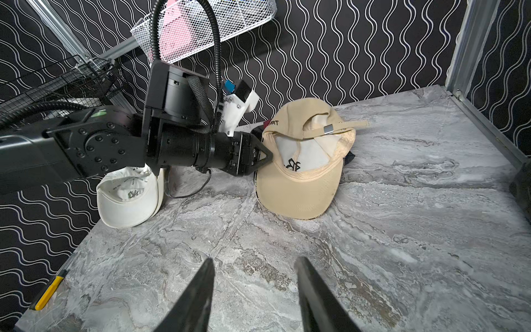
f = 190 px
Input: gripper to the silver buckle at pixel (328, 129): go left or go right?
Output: Right
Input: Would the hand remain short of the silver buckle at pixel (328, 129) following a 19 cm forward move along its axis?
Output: Yep
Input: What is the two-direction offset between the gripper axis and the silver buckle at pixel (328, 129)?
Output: Right by 16.1 cm; down by 4.0 cm
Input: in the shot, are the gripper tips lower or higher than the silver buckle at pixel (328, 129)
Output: Lower
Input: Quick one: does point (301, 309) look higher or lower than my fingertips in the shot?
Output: Lower
